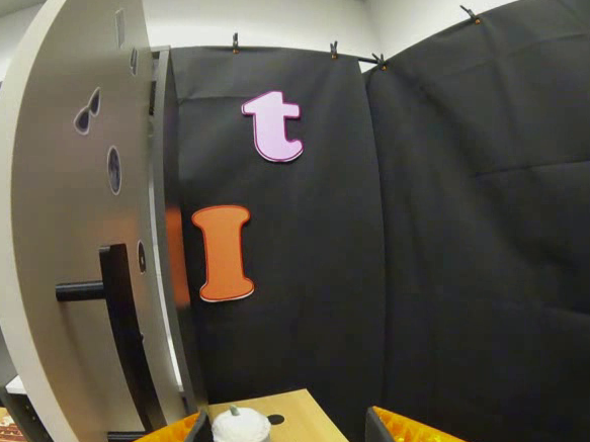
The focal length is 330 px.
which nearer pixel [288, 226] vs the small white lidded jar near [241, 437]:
small white lidded jar near [241, 437]
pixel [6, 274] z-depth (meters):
0.09
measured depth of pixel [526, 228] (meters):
0.66
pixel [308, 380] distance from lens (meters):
1.00
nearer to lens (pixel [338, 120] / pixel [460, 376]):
pixel [460, 376]
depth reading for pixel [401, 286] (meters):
1.04
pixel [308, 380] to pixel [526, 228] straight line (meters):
0.89
